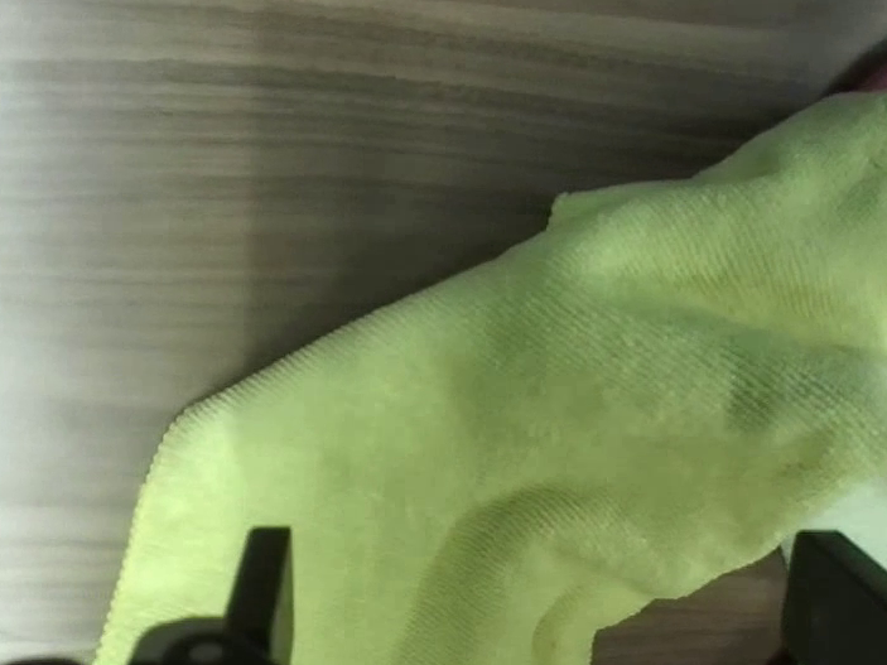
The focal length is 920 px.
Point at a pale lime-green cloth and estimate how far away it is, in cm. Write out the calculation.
Location: (569, 430)
Edge pixels: (548, 226), (738, 564)
Size in pixels = sqrt((738 - 548)**2 + (564 - 226)**2) = 388 px
Real size ~ 10.0 cm
Depth = focal length * real size / size in pixels = 920 * 10.0 / 388 = 23.7 cm
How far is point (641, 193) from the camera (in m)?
0.246
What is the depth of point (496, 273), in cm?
22.3
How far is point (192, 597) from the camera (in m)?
0.258
